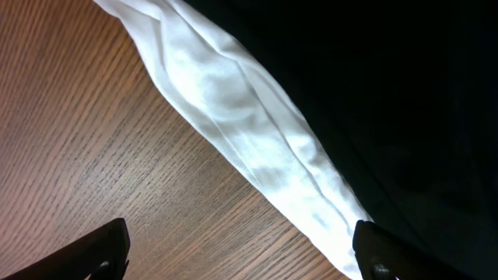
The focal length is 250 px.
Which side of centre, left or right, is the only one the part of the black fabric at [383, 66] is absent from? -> Left.
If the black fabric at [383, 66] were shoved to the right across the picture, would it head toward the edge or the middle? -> The edge.
